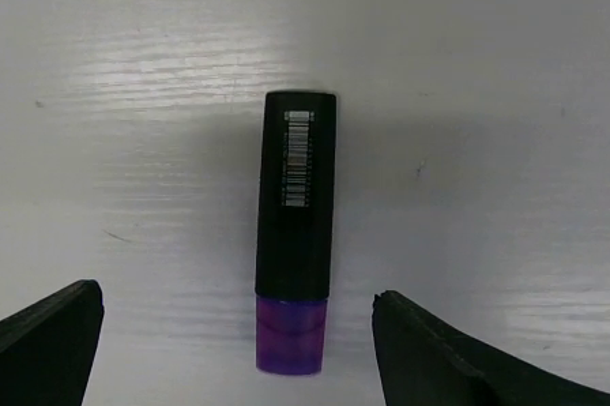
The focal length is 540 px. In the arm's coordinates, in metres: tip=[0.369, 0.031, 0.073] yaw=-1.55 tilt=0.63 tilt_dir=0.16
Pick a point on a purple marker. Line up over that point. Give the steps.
Purple marker: at (297, 181)
Spot straight below the gripper: (253, 250)
Gap right in the picture ≈ 0.016 m
Gap up in the picture ≈ 0.026 m
Picture right, in the arm's axes = (cos(yaw), sin(yaw)) = (cos(-1.55), sin(-1.55)) = (0.021, -1.000)
Picture up, in the arm's axes = (-sin(yaw), cos(yaw)) = (1.000, 0.021)
Move = gap right × picture right + gap up × picture up = 0.016 × (0.021, -1.000) + 0.026 × (1.000, 0.021) = (0.026, -0.015) m
Target = tip + move = (0.369, 0.031) + (0.026, -0.015) = (0.395, 0.016) m
Length of the move = √(0.026² + (-0.015)²) = 0.030 m
Already lined up (within 0.02 m)? 0.030 ≥ 0.02, so no
